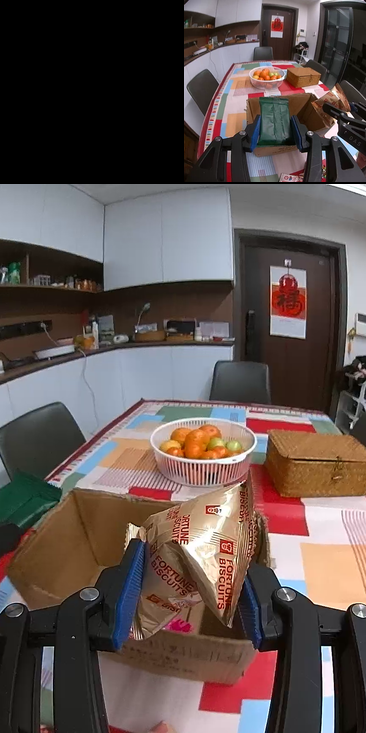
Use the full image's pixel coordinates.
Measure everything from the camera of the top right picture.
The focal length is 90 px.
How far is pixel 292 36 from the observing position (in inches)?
79.13

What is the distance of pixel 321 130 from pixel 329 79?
1760 millimetres

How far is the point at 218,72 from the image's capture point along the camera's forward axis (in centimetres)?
144.2

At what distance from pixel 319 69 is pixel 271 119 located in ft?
2.863

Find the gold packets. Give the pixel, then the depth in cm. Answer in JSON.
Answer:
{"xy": [336, 99], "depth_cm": 14.1}

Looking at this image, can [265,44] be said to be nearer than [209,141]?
No

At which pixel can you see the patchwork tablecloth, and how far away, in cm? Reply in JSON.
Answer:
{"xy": [224, 106], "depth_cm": 40.7}

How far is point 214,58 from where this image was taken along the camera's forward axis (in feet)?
3.964

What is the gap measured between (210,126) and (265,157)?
0.945 ft

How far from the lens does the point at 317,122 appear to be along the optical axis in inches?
10.64

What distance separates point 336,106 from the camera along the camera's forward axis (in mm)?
136

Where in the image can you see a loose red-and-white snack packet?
(291, 178)

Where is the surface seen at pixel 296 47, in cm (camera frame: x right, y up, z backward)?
(58.0, 118.0, -203.2)

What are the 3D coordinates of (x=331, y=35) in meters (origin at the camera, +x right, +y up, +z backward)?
(1.134, 1.142, -1.198)

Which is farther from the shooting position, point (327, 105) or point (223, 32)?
point (223, 32)

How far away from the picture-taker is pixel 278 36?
202.3 cm

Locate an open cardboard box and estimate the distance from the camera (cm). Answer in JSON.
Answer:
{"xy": [312, 117], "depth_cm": 30.1}

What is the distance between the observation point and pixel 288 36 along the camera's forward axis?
2.067 meters

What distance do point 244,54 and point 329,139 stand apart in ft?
6.498

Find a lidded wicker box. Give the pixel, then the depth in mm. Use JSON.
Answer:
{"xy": [303, 79], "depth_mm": 563}

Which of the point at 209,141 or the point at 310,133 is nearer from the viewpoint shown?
the point at 310,133

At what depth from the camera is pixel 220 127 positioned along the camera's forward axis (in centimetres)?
30.2
